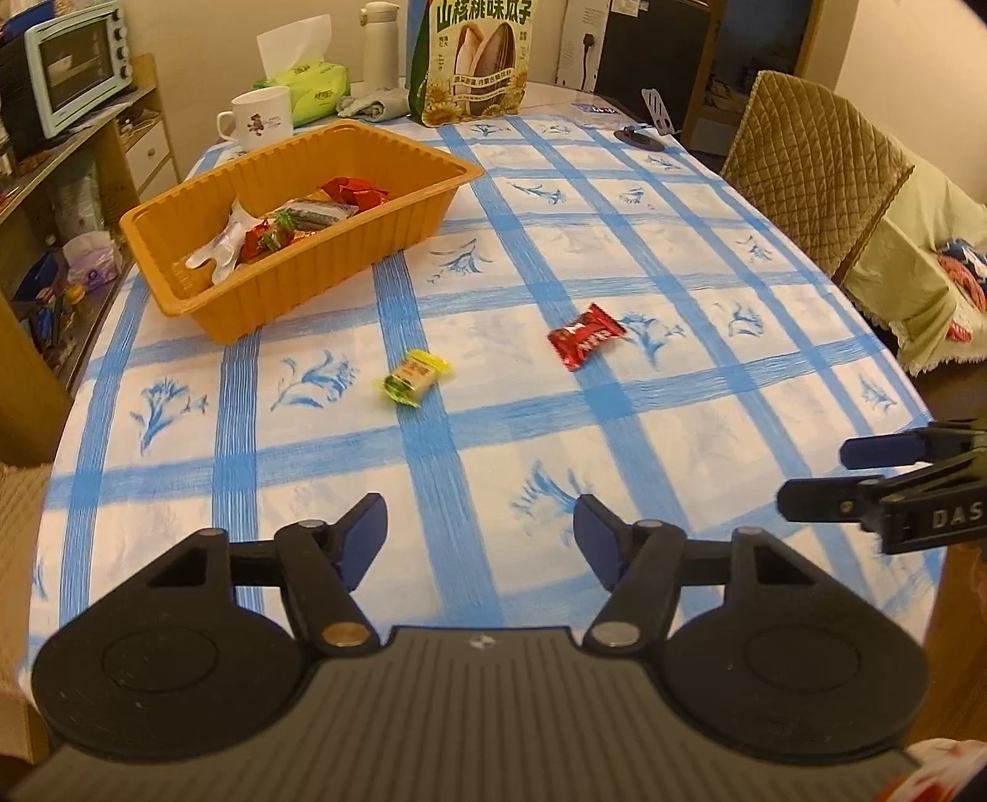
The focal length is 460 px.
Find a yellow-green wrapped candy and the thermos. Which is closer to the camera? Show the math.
Yellow-green wrapped candy: pixel (413, 378), depth ~ 27.8 cm
Thermos: pixel (379, 49), depth ~ 64.8 cm
Depths: 27.8 < 64.8
Closer to the camera: yellow-green wrapped candy
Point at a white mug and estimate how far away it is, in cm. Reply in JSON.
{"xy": [259, 121], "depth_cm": 48.1}
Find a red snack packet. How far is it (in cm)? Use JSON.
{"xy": [585, 336], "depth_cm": 30.9}
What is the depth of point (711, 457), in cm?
27.1
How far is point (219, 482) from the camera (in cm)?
23.3
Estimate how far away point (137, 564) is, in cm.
19.2
